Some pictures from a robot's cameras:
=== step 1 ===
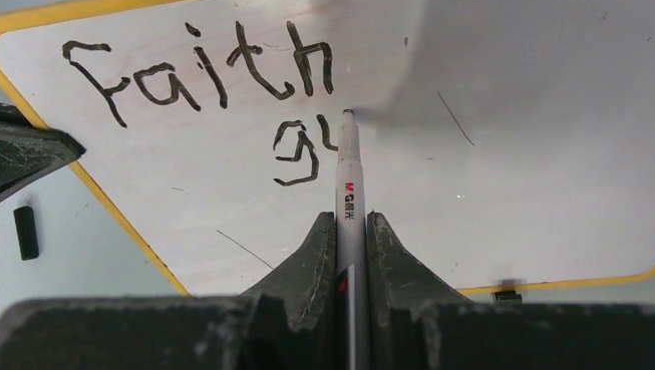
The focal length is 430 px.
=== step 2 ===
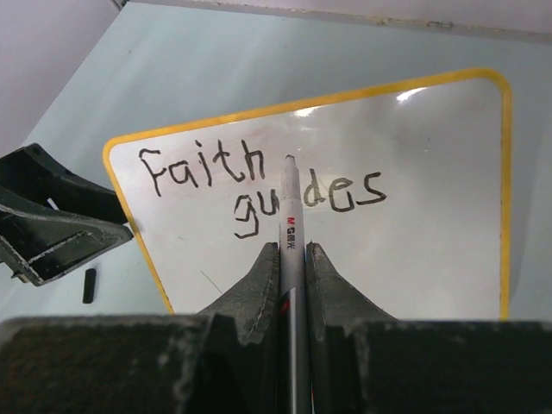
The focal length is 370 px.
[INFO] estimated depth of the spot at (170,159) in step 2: 11 in.
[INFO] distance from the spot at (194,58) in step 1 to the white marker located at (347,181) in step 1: 3 in.
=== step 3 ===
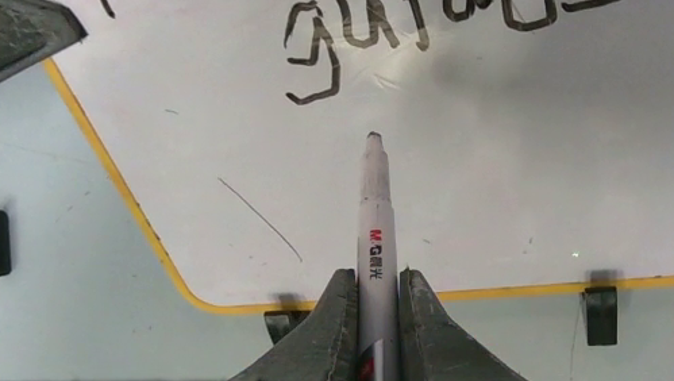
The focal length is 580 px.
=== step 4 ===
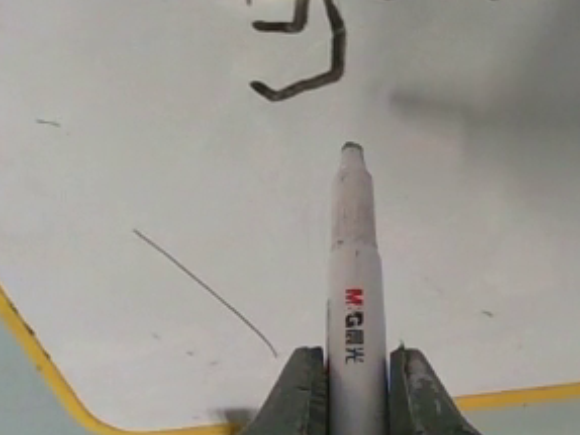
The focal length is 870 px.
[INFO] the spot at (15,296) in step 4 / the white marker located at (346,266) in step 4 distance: 5 in.
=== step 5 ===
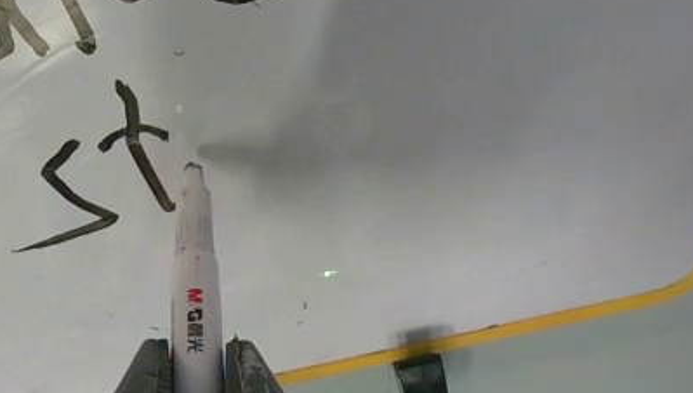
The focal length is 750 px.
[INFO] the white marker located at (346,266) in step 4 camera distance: 6 in.
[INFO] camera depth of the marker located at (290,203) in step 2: 6 in.
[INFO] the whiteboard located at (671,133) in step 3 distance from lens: 8 in.
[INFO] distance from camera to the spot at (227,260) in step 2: 12 in.
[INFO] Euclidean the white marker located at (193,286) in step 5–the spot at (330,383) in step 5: 5 in.
